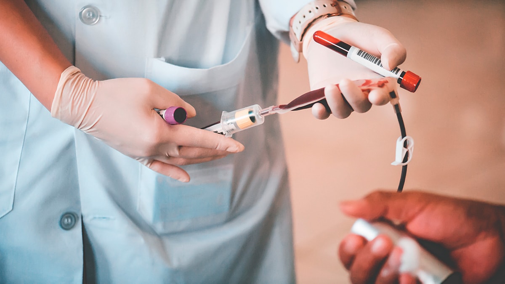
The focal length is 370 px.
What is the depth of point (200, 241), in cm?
43.4
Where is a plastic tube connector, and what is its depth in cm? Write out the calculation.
Pixel: (237, 120)
Endpoints: (205, 129), (260, 113)
Span in the image = sqrt((260 - 205)^2 + (129 - 113)^2) = 57 px
Physical span: about 5.6 cm
Distance from the camera = focal length * physical span / span in the image = 370 * 5.6 / 57 = 36.4 cm
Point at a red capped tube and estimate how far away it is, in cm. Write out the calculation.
Pixel: (368, 60)
Endpoints: (314, 33), (418, 86)
Span in the image = sqrt((418 - 314)^2 + (86 - 33)^2) = 117 px
Physical span: about 10.5 cm
Distance from the camera = focal length * physical span / span in the image = 370 * 10.5 / 117 = 33.2 cm
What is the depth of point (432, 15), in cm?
40.6
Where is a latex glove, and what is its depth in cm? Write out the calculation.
Pixel: (137, 122)
Endpoints: (57, 87), (239, 151)
Span in the image = sqrt((239 - 57)^2 + (151 - 87)^2) = 193 px
Physical span: about 18.7 cm
Distance from the camera = focal length * physical span / span in the image = 370 * 18.7 / 193 = 35.8 cm
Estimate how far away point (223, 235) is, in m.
0.442
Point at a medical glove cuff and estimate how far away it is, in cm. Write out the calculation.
Pixel: (73, 97)
Endpoints: (70, 125), (76, 67)
Span in the image = sqrt((76 - 70)^2 + (125 - 67)^2) = 58 px
Physical span: about 5.5 cm
Distance from the camera = focal length * physical span / span in the image = 370 * 5.5 / 58 = 35.1 cm
